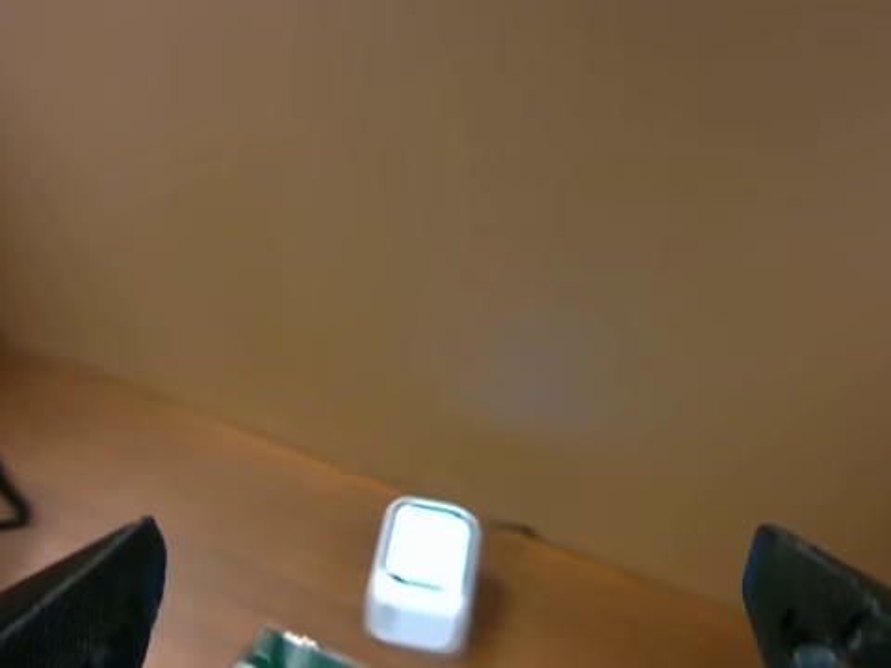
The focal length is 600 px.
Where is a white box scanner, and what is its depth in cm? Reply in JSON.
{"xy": [420, 592], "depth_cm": 56.0}
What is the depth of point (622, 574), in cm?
67.7
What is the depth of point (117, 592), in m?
0.082
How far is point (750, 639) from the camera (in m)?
0.622
